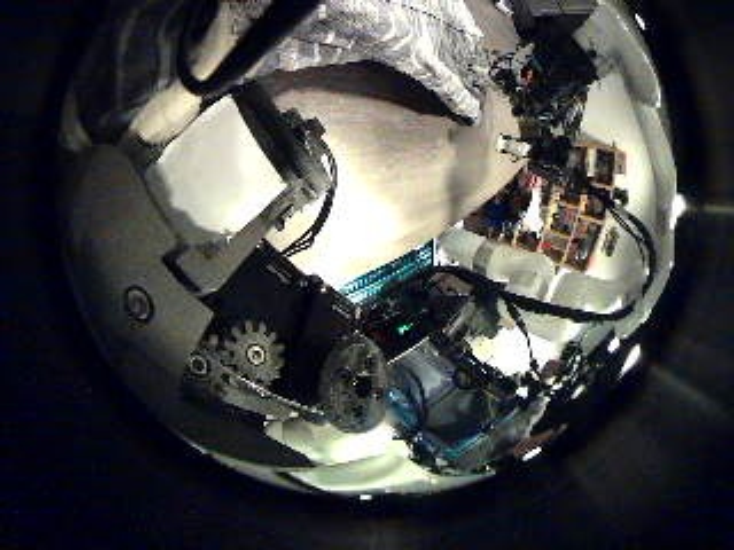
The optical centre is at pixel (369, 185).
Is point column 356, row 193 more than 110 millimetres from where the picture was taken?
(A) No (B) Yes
B
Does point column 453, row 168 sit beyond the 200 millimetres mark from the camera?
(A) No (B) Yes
B
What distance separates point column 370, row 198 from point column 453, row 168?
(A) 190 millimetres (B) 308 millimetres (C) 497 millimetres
A
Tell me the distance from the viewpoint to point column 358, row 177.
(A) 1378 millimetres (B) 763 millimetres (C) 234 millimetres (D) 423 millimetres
C
